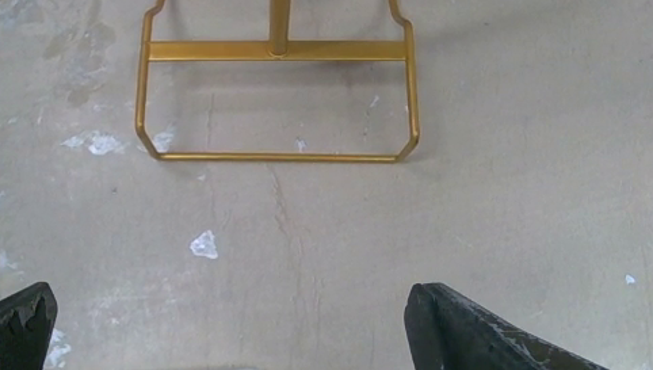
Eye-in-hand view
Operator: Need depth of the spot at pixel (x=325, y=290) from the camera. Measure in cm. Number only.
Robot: 34.4
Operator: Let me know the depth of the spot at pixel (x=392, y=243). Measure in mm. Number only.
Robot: 353
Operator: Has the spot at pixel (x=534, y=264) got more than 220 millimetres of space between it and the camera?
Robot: yes
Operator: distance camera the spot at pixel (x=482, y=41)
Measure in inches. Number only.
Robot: 15.1
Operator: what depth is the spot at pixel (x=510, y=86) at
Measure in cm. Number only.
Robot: 37.9
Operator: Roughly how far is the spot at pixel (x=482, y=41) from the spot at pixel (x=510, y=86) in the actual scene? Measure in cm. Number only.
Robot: 3.4
